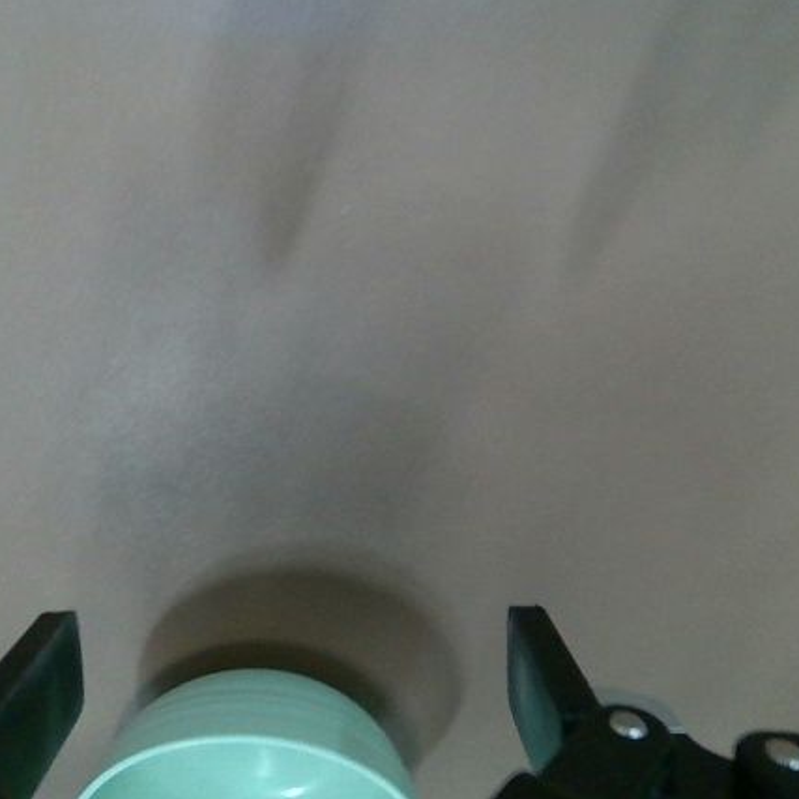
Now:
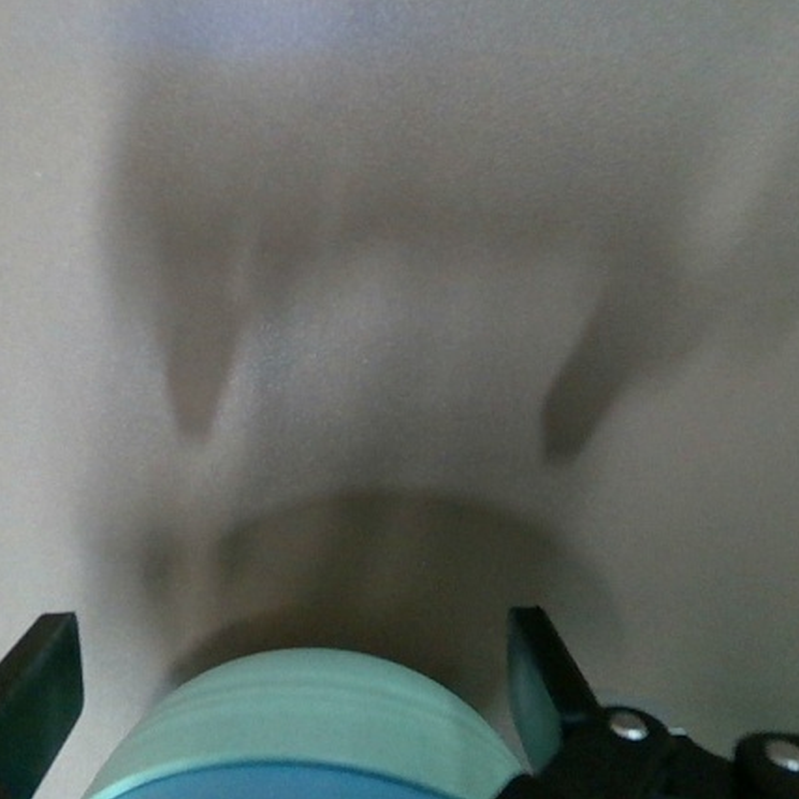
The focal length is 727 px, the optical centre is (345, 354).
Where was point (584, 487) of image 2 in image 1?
[454, 569]
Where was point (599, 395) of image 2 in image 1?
[467, 513]
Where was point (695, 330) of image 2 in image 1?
[527, 479]
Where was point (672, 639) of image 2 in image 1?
[505, 671]
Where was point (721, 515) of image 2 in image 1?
[539, 592]
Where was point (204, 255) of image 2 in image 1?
[225, 408]
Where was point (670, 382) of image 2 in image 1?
[511, 509]
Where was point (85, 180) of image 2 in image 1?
[153, 355]
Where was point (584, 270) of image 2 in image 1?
[464, 439]
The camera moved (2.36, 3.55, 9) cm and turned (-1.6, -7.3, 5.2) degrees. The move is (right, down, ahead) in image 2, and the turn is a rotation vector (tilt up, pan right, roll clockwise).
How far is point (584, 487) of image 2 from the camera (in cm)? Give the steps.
In image 1: (454, 569)
Lens distortion: small
Without the rotation = (454, 569) rotated by (1.6, 7.3, -5.2) degrees = (569, 538)
Disparity in y = 538 - 487 = 51 px
Pixels from centre = 538 - 354 = 184 px
Depth = (focal length * move down - pixels from centre * move ahead) / disparity = (727 * 3.55 - 184 * 9) / 51 = (2580.85 - 1656) / 51 = 924.85 / 51 = 18.1 cm
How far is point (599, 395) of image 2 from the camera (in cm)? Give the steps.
In image 1: (467, 513)
Lens distortion: small
Without the rotation = (467, 513) rotated by (1.6, 7.3, -5.2) degrees = (577, 480)
Disparity in y = 480 - 395 = 85 px
Pixels from centre = 480 - 354 = 126 px
Depth = (focal length * move down - pixels from centre * move ahead) / disparity = (727 * 3.55 - 126 * 9) / 85 = (2580.85 - 1134) / 85 = 1446.85 / 85 = 17.0 cm
